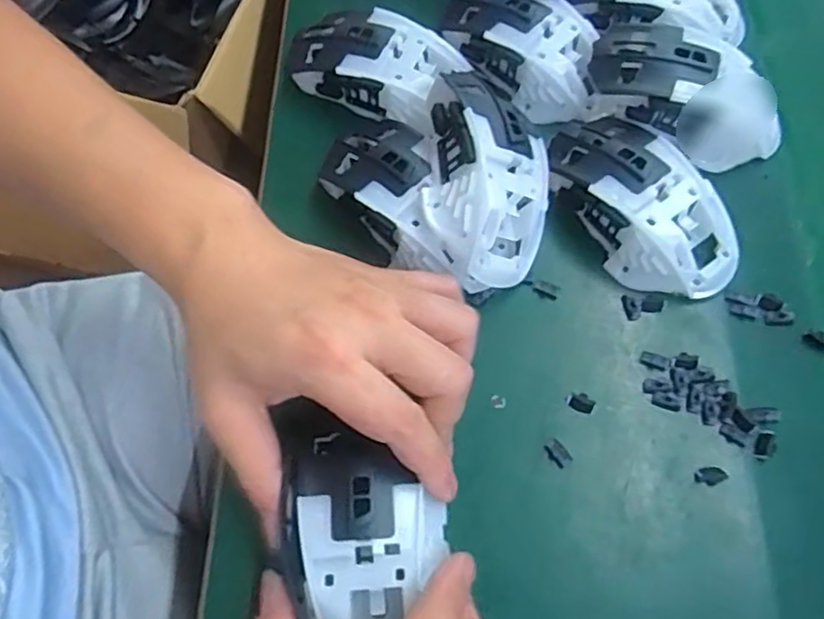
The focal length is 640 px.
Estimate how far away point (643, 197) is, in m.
0.320
